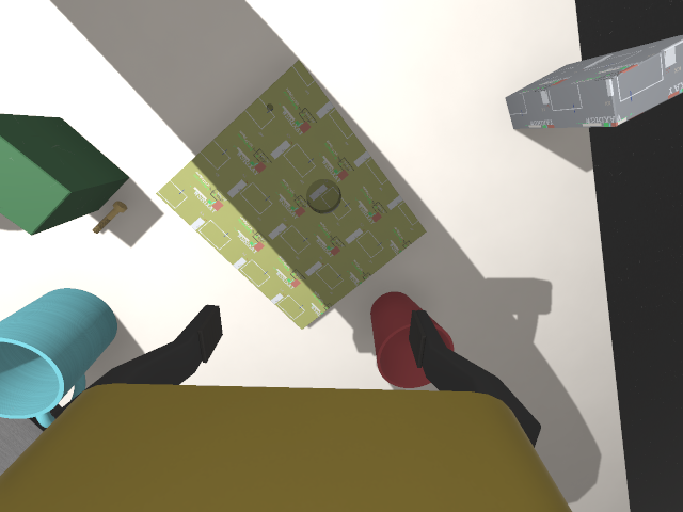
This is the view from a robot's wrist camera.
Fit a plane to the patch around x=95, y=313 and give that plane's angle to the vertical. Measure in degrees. 1
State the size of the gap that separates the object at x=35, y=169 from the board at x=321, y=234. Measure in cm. 3.1
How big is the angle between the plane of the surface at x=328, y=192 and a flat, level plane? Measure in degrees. 0
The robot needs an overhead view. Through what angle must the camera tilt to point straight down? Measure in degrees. 22
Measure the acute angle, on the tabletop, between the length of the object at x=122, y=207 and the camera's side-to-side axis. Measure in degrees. 40
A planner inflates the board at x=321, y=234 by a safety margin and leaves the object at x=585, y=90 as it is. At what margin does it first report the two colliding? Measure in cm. 13.6
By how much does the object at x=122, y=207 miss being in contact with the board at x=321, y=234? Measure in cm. 3.9
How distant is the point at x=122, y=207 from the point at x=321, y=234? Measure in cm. 19.4
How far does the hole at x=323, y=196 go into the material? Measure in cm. 1.8
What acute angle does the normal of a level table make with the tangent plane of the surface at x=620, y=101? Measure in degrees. 89
